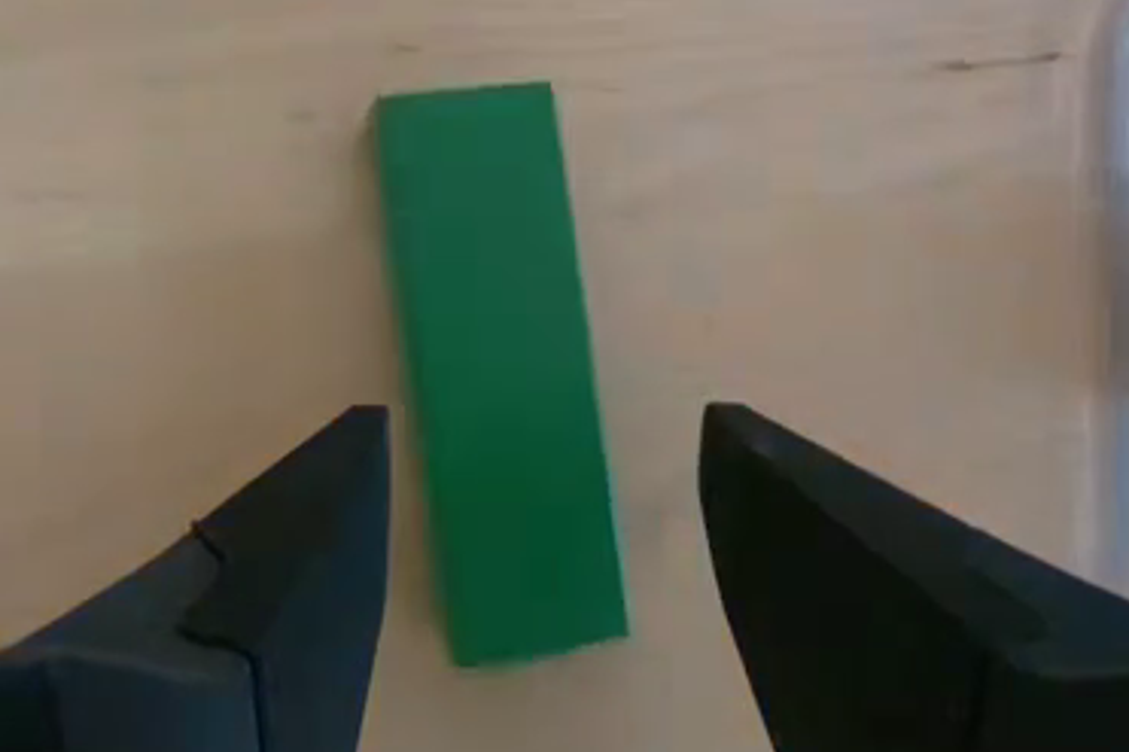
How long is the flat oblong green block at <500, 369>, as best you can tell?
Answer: Best guess, 7 centimeters.
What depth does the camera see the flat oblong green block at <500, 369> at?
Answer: Close to 12 centimeters.
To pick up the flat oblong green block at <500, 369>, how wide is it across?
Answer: Something like 2 centimeters.
